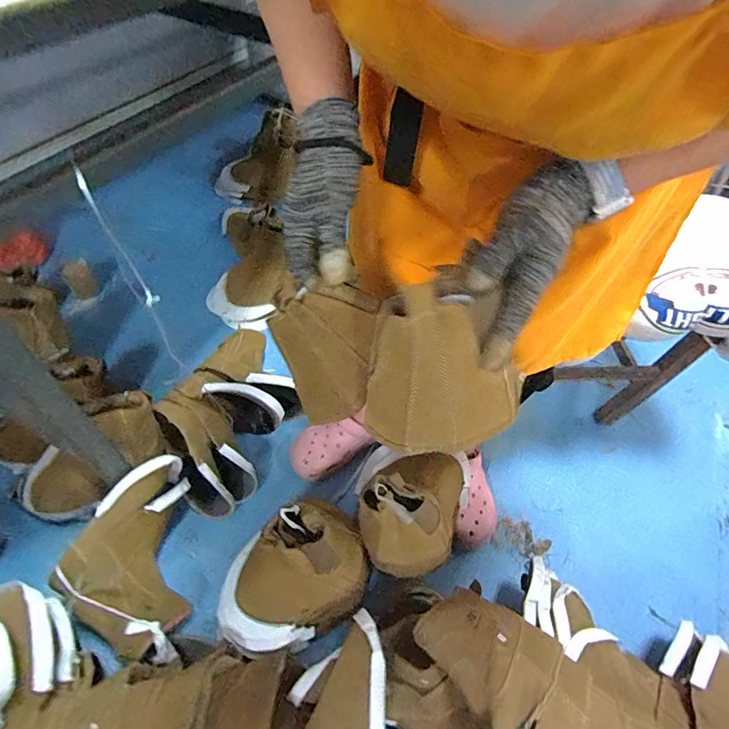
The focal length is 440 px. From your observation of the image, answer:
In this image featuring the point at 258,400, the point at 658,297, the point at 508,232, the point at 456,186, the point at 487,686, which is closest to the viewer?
the point at 508,232

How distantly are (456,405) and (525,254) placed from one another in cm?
13.1

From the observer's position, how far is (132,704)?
0.60m

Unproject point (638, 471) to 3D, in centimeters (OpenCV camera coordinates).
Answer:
(66.7, 25.9, 106.1)

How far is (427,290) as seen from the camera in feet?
1.11

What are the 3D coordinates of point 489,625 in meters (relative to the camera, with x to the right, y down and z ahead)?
(0.168, 0.351, 0.587)

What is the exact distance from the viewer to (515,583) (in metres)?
0.84

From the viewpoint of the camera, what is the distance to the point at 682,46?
0.18m

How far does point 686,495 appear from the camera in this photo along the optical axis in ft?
3.38

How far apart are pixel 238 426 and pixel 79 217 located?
0.81 meters

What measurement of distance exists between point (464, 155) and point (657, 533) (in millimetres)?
976

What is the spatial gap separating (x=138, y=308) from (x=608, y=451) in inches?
51.37

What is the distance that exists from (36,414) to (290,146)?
108.7 centimetres

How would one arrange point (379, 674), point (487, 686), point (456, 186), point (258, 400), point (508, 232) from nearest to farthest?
point (508, 232)
point (456, 186)
point (487, 686)
point (379, 674)
point (258, 400)

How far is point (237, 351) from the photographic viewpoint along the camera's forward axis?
1.01 metres

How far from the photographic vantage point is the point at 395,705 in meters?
0.63

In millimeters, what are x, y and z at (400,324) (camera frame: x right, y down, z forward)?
(28, -31, 338)

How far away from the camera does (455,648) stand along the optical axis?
22.45 inches

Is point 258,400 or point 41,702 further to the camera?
point 258,400

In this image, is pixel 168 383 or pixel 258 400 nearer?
pixel 258 400

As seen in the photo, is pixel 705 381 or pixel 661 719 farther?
pixel 705 381

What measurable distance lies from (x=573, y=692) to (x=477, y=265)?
1.708ft

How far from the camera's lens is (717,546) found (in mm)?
948
